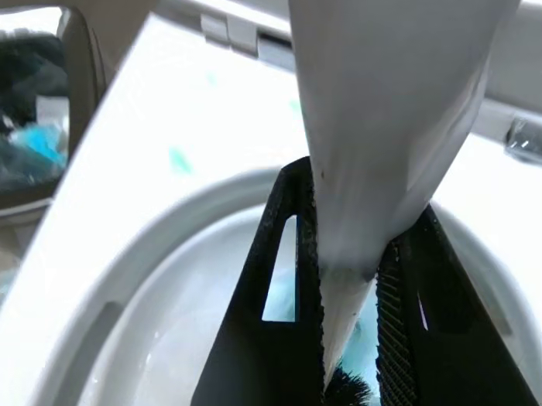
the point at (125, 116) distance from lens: 33.5 cm
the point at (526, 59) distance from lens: 25.0 cm
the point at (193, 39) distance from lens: 34.8 cm
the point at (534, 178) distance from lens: 31.1 cm
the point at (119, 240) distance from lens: 31.1 cm
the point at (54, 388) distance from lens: 30.2 cm
